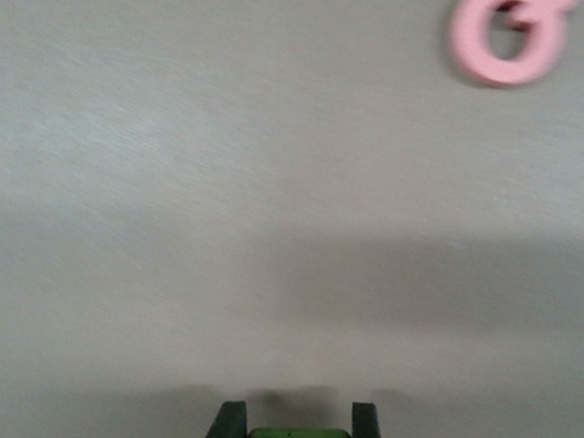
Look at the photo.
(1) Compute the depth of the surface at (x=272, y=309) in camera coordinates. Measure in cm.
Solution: 17.3 cm.
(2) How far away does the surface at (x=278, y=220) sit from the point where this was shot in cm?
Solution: Maybe 17.2 cm.
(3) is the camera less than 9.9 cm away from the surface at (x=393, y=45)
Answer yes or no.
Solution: No.
